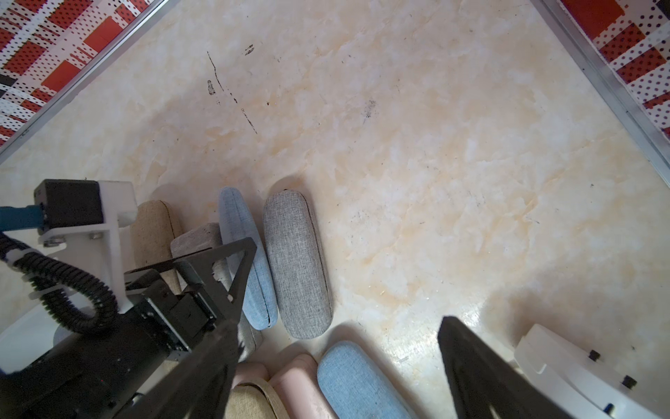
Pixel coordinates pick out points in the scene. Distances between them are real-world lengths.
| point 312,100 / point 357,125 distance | 2.7 inches. |
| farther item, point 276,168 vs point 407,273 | Point 276,168. |
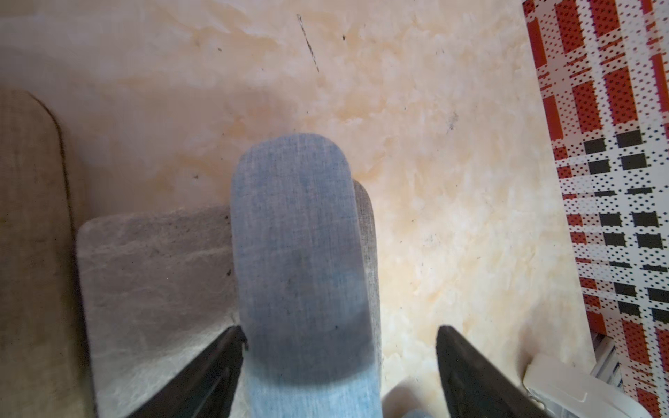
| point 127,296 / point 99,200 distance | 2.2 inches. |
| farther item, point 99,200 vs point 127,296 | Point 99,200. |
